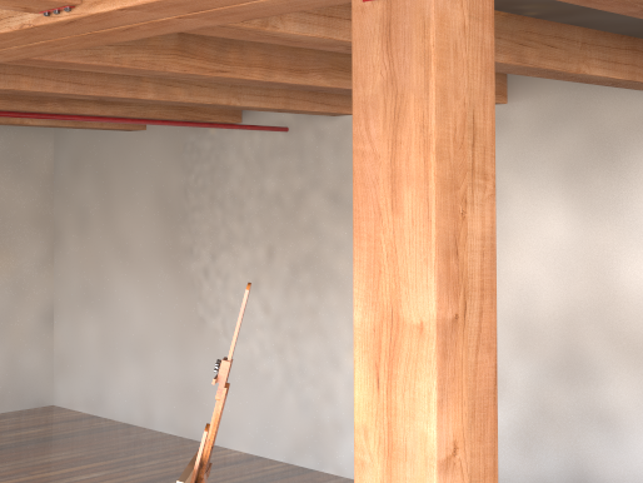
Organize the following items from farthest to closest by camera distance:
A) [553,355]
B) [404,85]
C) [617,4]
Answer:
[553,355]
[617,4]
[404,85]

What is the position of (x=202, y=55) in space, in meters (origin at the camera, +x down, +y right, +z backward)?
(-1.06, -0.68, -6.25)

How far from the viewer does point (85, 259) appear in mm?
12303

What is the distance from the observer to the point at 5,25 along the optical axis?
4252 millimetres

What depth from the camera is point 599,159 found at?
8.04m

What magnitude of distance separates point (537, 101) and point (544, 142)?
31cm

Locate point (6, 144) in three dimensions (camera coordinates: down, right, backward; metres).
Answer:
(-1.09, -3.55, -12.22)

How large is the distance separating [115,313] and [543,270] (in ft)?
17.3

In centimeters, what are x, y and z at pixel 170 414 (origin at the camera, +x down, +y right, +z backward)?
(177, -154, -1136)

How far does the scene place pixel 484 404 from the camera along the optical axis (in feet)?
10.5

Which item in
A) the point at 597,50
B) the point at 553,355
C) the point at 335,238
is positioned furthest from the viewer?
the point at 335,238

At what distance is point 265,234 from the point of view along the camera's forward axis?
10.3 meters

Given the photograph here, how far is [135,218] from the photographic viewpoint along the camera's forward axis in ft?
38.3

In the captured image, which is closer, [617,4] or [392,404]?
[392,404]

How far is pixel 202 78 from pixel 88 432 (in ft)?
19.7

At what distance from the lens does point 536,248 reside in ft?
27.6

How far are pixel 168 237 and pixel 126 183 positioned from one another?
2.93ft

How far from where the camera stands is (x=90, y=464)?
1003 cm

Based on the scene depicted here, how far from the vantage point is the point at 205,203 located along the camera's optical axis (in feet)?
35.8

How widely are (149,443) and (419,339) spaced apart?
8.28 meters

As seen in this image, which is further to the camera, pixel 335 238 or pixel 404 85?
pixel 335 238

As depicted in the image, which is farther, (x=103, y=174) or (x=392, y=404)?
(x=103, y=174)

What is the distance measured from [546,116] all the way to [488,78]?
528 cm
